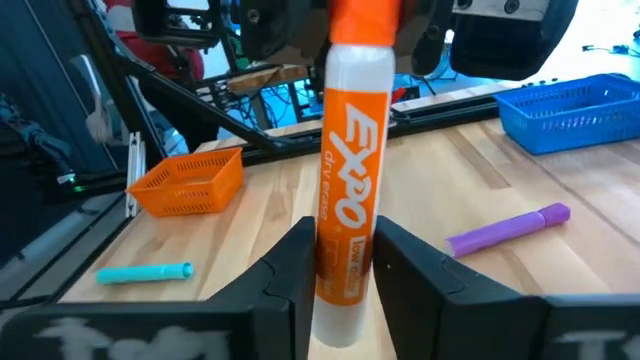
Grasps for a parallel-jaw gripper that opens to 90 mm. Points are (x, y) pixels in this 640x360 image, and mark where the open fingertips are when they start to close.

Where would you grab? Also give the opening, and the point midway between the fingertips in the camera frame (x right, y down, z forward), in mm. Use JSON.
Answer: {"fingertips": [[473, 227], [503, 258]], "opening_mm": 46, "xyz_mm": [158, 60, 302]}

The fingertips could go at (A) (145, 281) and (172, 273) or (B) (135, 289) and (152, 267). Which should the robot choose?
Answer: B

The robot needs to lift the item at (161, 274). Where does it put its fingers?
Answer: [[110, 299], [141, 262]]

